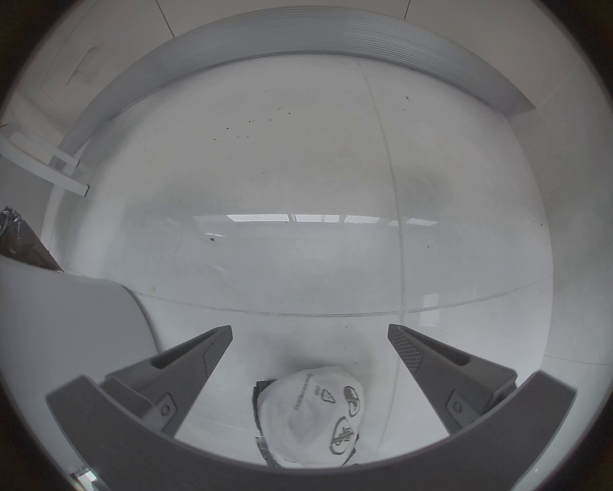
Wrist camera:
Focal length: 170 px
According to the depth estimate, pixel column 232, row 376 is 0.15 m from the camera.
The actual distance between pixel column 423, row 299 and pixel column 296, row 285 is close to 0.15 m.
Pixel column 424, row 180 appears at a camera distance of 0.19 m.
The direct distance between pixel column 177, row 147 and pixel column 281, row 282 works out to 0.27 m.
